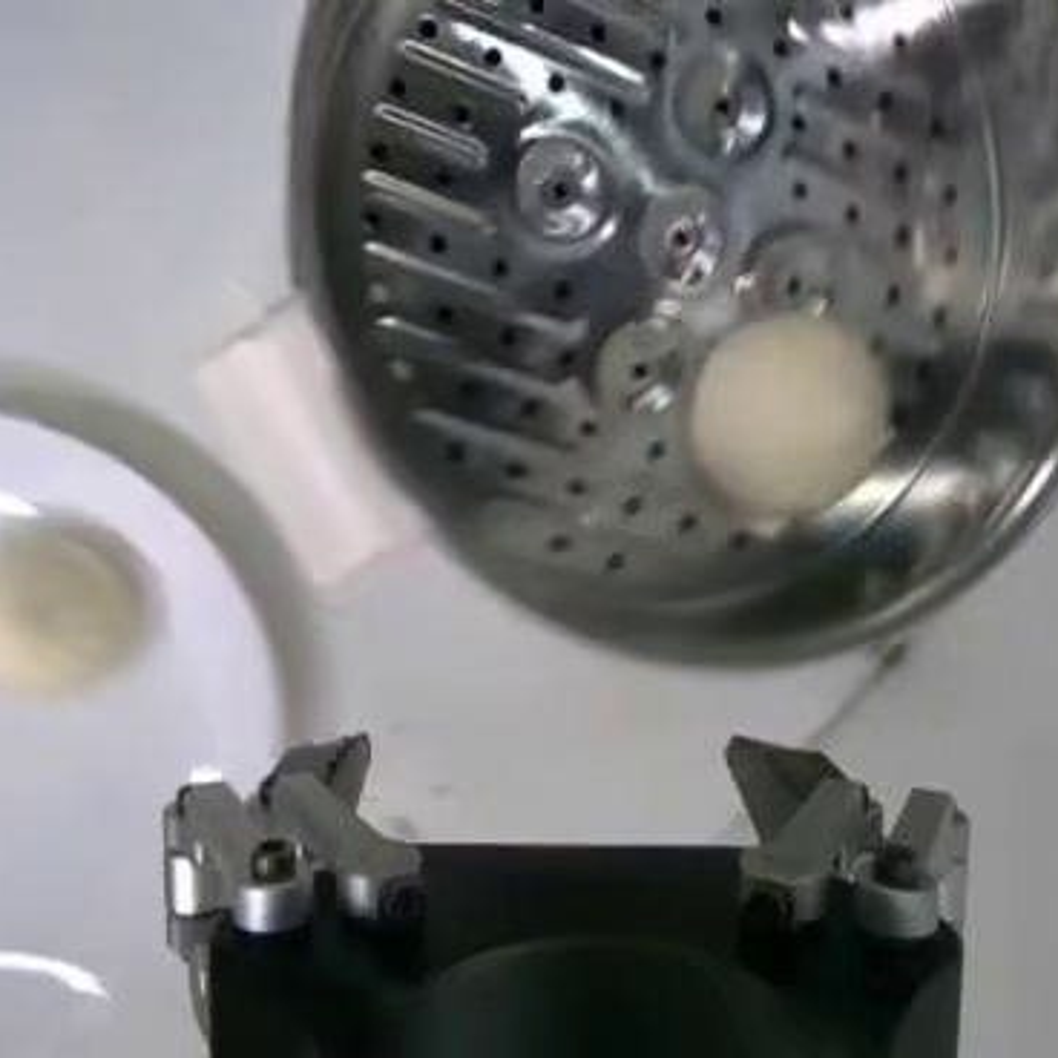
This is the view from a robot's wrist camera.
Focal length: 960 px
Query: Let me know whether the baozi exceeds 1 inch in width.
Result: yes
Query: I want to know how far the baozi at (x=786, y=409) is from the steamer at (x=527, y=317).
Result: 4.0 inches
Query: What depth does the camera see the baozi at?
Result: Close to 13.6 inches.
Query: Estimate the distance between the camera and the steamer.
Result: The steamer sits about 13.9 inches away.
